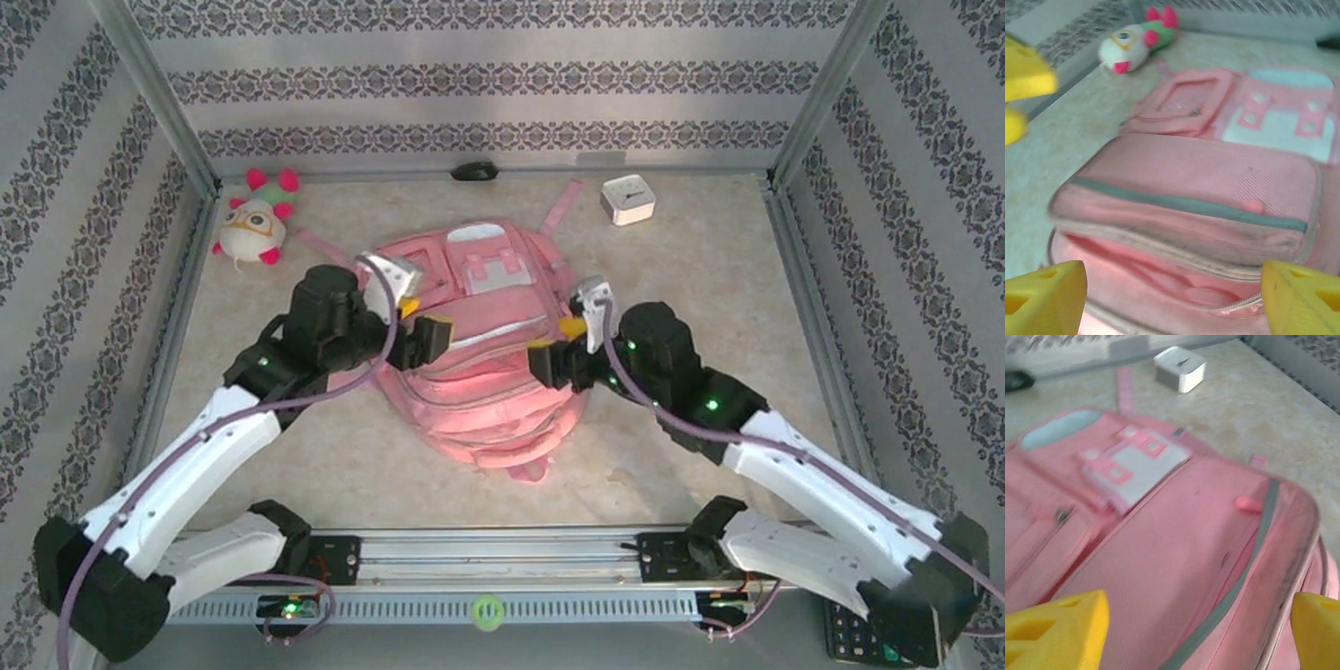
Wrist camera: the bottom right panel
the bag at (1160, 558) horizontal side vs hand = Left.
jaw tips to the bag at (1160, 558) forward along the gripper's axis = 4 in.
